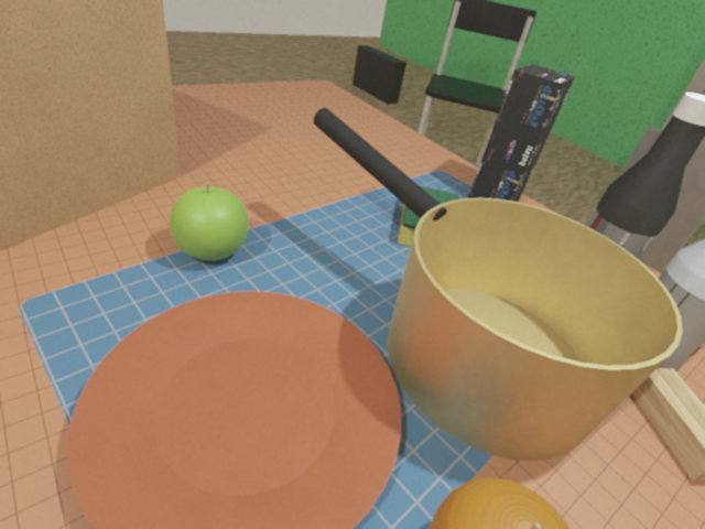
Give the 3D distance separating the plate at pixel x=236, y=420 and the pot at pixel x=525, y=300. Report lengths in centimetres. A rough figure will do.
About 32 cm apart.

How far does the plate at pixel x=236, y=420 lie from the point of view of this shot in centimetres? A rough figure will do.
31 cm or so.

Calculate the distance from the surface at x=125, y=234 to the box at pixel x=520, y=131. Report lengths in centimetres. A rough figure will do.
Approximately 50 cm.

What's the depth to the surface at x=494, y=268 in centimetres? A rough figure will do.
It's about 45 cm away.

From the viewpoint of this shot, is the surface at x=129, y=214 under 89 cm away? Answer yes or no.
yes

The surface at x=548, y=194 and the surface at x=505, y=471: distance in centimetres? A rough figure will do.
~247 cm

